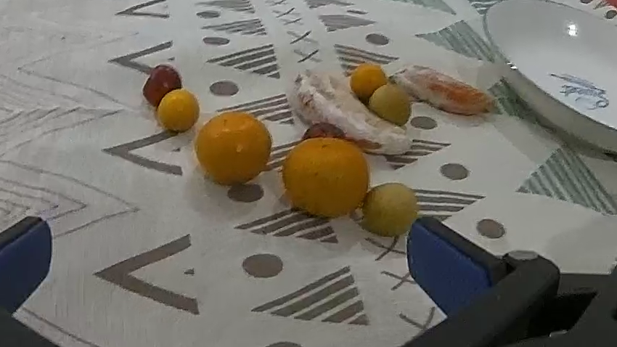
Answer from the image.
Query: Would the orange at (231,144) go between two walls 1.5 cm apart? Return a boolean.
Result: false
